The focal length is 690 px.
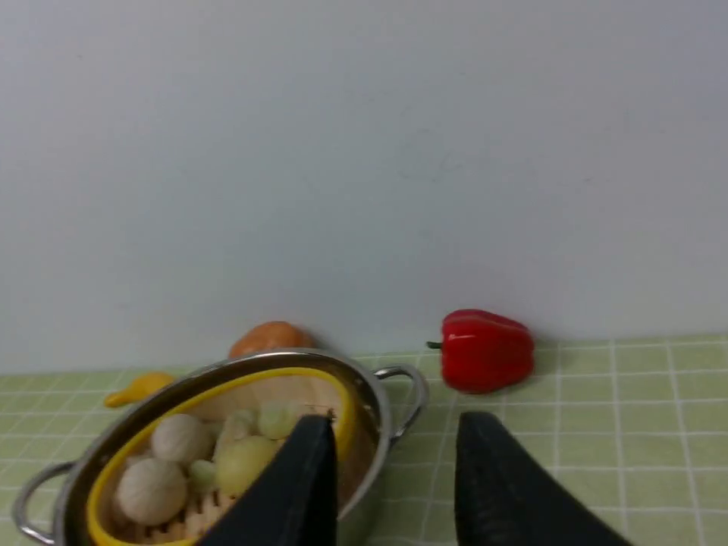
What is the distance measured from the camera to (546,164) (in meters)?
0.578

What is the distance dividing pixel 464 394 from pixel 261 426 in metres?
0.191

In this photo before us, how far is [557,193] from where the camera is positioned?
590mm

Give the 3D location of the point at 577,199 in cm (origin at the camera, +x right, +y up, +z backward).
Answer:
(18.3, 6.3, -58.9)

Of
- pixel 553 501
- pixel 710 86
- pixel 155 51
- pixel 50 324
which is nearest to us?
pixel 553 501

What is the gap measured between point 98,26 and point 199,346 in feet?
1.184

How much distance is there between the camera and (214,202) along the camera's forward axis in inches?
26.67

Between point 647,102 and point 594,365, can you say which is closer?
point 647,102

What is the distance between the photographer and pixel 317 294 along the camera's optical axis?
2.355 ft

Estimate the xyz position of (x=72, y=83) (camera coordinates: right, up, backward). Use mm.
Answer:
(-266, 174, -638)

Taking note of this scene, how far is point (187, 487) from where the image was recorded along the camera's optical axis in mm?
545

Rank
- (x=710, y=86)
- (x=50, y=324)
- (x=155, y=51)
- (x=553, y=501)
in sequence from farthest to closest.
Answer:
(x=50, y=324) > (x=155, y=51) > (x=710, y=86) > (x=553, y=501)

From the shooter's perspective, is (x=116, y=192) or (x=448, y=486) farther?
(x=116, y=192)

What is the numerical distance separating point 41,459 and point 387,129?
500 millimetres

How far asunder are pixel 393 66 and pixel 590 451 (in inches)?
13.54

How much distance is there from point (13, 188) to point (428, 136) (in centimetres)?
44.3

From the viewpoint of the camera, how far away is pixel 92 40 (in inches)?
24.01

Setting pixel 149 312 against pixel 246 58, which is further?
pixel 149 312

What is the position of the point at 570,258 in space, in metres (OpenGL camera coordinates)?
(0.187, 0.013, -0.622)

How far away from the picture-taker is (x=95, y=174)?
2.267 feet

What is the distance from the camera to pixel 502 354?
2.025 feet

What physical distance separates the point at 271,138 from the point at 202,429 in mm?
265

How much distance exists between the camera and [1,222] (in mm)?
758
